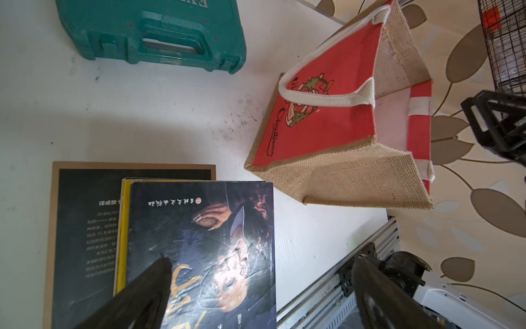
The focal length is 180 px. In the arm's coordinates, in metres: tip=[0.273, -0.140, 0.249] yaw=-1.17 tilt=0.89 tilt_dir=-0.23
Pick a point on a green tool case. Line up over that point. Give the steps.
Green tool case: pixel (179, 32)
Spot straight below the gripper: (203, 241)
Gap right in the picture ≈ -0.025 m
Gap up in the picture ≈ 0.275 m
Picture right, in the arm's axes = (cos(yaw), sin(yaw)) = (cos(-1.17), sin(-1.17)) = (0.390, -0.921)
Picture up, in the arm's axes = (-sin(yaw), cos(yaw)) = (0.921, 0.390)
Move = gap right · picture right + gap up · picture up = -0.025 · (0.390, -0.921) + 0.275 · (0.921, 0.390) = (0.244, 0.130) m
Goal = tip + move = (0.273, -0.140) + (0.244, 0.130) = (0.517, -0.010) m
Length of the move = √(0.244² + 0.130²) = 0.276 m
Already lined up (within 0.02 m)? 0.276 ≥ 0.02, so no
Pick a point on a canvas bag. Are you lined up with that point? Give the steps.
Canvas bag: pixel (342, 145)
Spot straight below the gripper: (203, 241)
Gap right in the picture ≈ 0.139 m
Gap up in the picture ≈ 0.095 m
Picture right, in the arm's axes = (cos(yaw), sin(yaw)) = (cos(-1.17), sin(-1.17)) = (0.390, -0.921)
Picture up, in the arm's axes = (-sin(yaw), cos(yaw)) = (0.921, 0.390)
Move = gap right · picture right + gap up · picture up = 0.139 · (0.390, -0.921) + 0.095 · (0.921, 0.390) = (0.142, -0.091) m
Goal = tip + move = (0.273, -0.140) + (0.142, -0.091) = (0.415, -0.231) m
Length of the move = √(0.142² + (-0.091)²) = 0.169 m
Lined up (within 0.02 m)? 0.169 ≥ 0.02, so no
